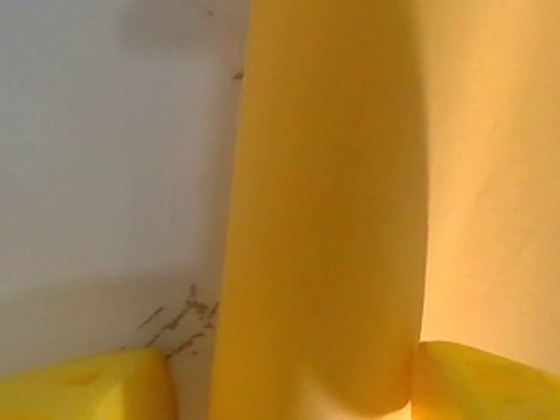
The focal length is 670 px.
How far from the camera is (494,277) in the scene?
0.103 meters

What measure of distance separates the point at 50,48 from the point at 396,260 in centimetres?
5.2

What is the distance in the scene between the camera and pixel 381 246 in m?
0.089

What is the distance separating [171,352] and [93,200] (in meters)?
0.024

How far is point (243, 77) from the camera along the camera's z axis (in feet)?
0.270

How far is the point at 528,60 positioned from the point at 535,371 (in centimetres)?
4.3

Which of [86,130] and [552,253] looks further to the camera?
[552,253]

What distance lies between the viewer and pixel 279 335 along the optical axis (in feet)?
0.292

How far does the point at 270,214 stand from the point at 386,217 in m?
0.016

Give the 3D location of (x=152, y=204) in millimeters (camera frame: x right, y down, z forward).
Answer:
(-16, -1, 84)

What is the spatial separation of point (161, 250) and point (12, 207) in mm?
19

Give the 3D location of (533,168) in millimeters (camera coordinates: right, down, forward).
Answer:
(38, -6, 100)

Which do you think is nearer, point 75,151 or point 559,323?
point 75,151

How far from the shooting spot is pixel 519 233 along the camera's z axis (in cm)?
10.2

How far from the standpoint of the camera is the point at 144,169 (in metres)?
0.082

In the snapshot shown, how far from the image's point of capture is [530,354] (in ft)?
0.367

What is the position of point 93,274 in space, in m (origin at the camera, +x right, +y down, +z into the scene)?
(-0.023, 0.008, 0.084)

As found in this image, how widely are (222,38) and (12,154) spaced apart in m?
0.028

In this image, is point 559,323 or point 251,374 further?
point 559,323

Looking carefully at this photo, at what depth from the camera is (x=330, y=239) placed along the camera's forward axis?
8.6 cm

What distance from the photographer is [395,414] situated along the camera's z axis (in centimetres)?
10.1
